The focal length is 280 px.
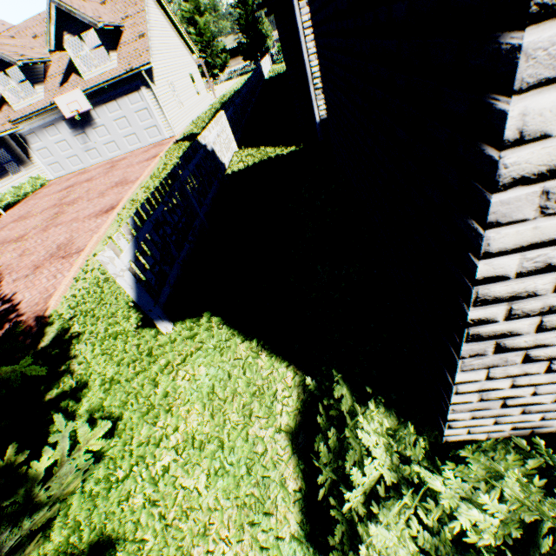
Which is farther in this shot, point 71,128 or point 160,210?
point 71,128

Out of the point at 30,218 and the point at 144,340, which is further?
the point at 30,218

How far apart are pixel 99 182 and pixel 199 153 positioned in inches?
410

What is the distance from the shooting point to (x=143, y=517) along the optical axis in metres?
2.79

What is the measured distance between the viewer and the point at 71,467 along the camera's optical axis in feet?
8.87

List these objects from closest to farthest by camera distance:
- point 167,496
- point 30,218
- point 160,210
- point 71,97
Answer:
point 167,496 → point 160,210 → point 30,218 → point 71,97

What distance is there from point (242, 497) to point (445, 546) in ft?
5.61

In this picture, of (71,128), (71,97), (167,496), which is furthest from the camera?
(71,128)

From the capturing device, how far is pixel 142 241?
3926 mm

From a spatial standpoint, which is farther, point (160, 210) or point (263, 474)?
point (160, 210)

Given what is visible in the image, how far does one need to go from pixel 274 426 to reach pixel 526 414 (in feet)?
6.43

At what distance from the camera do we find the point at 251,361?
3.21 metres

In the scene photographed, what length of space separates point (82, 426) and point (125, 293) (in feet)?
12.7

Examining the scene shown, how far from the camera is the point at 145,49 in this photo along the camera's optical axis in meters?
14.5

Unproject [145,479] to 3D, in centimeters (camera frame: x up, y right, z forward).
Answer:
(-211, -139, 291)

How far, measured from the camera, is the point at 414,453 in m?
1.88

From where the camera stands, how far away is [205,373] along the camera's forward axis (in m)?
3.44

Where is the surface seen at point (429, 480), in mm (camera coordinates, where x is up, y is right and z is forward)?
(-1271, 950, 1742)

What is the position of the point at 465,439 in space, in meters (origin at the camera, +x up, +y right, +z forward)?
(-1.08, 1.25, 1.86)

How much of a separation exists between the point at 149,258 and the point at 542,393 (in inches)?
164

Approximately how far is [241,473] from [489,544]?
198 centimetres

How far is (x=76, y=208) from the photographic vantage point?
1154cm

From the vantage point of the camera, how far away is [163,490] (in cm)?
280
